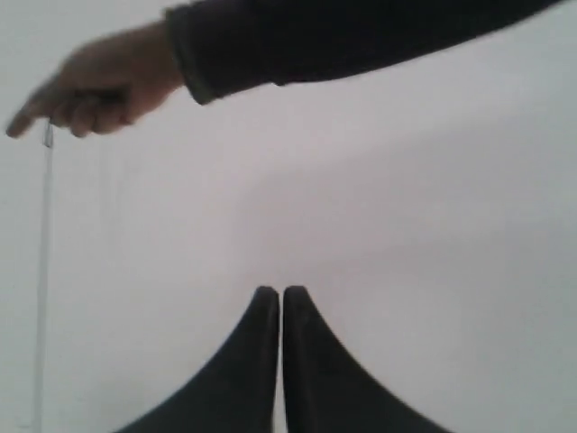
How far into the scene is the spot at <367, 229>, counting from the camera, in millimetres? 651 mm
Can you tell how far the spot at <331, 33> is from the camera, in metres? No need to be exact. 0.33 m
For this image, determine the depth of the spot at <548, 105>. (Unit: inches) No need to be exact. 25 in
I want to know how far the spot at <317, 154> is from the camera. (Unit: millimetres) 695 mm
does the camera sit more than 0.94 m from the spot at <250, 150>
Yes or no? no
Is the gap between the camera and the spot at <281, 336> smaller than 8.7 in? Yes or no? yes
